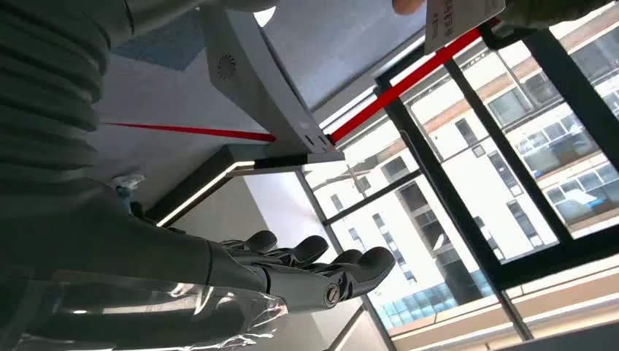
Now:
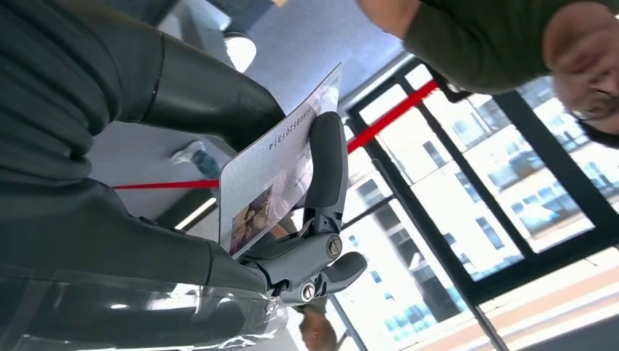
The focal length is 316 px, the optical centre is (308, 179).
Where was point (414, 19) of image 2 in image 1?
out of view
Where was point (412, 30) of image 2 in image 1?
out of view
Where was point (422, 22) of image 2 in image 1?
out of view
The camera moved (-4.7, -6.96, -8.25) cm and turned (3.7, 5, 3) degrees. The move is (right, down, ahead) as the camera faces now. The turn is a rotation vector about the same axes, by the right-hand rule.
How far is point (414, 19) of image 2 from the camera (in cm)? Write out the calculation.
Same point in image 1: out of view, so can't triangulate
Estimated depth: about 65.8 cm
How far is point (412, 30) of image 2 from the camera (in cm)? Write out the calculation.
Same point in image 1: out of view, so can't triangulate
Estimated depth: about 66.9 cm
